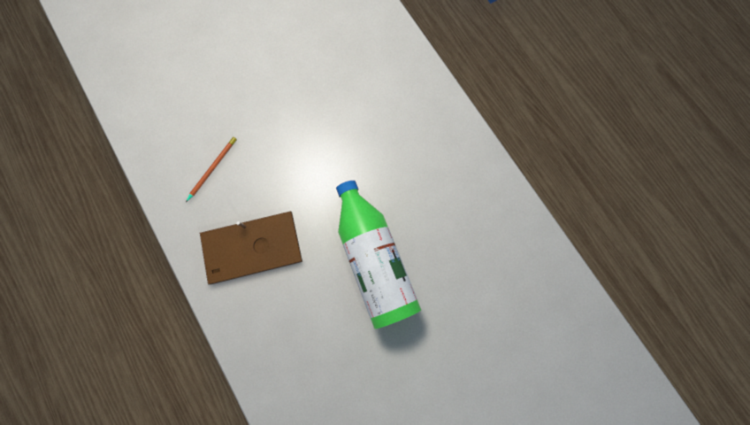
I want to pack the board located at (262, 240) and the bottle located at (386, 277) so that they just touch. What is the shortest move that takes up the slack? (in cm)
6 cm
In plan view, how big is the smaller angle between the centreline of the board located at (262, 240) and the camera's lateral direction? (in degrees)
14 deg
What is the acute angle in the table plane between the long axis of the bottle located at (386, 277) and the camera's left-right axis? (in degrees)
69 deg
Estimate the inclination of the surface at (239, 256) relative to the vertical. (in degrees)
90 deg
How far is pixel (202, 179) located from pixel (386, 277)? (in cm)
31 cm
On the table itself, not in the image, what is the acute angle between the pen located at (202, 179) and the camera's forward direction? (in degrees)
28 deg
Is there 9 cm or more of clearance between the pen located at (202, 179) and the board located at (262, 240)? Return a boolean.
False
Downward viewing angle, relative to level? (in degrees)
77 deg
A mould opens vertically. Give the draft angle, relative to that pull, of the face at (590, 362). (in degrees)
90 deg
